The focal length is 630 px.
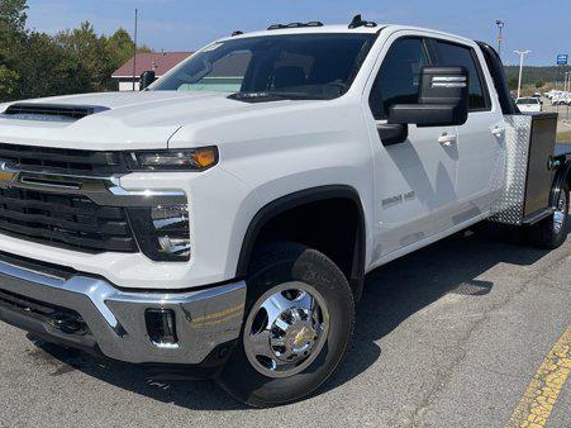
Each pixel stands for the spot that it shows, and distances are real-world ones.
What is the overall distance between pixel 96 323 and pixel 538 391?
7.85ft

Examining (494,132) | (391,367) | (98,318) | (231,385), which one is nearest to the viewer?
(98,318)

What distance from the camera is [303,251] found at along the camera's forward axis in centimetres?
318

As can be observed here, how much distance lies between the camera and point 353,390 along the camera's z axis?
11.4 feet

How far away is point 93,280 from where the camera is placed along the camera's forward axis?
2.68 metres

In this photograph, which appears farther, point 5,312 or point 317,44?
point 317,44

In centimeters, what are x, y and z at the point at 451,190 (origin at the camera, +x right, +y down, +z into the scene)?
(118, -17, 453)

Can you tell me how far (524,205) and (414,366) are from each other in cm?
238

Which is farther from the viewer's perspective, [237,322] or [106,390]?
[106,390]

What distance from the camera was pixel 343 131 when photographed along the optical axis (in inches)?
134

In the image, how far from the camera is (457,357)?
3917 mm

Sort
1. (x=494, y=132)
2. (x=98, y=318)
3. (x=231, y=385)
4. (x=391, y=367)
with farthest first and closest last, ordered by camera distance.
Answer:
(x=494, y=132) → (x=391, y=367) → (x=231, y=385) → (x=98, y=318)

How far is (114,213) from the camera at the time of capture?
8.58ft

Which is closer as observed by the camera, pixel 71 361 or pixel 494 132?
pixel 71 361

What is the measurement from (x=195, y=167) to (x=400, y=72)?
77.2 inches

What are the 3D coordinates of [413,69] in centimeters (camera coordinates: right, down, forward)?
(85, -97, 423)

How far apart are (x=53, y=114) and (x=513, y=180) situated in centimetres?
393

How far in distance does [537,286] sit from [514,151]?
1164 millimetres

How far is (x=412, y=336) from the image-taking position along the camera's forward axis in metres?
4.25

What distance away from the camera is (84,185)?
8.64ft

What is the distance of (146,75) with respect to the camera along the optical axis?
516cm

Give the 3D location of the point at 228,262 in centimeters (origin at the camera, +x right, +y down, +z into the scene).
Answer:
(-25, 21, 273)

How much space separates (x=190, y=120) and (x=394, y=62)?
180 centimetres
